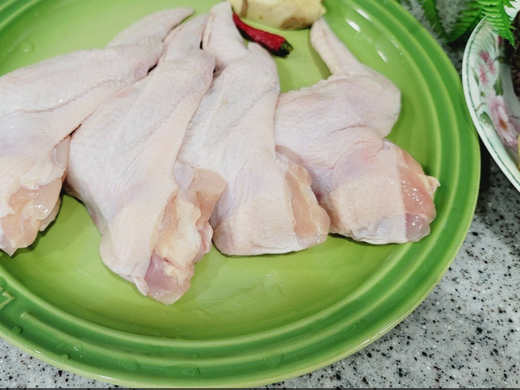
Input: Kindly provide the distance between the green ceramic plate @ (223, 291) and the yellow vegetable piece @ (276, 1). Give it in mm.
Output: about 186 millimetres
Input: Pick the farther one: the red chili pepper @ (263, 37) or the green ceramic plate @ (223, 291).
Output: the red chili pepper
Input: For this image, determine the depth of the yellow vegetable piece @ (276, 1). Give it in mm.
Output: about 371 millimetres
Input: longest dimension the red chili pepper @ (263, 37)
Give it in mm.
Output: about 42 millimetres
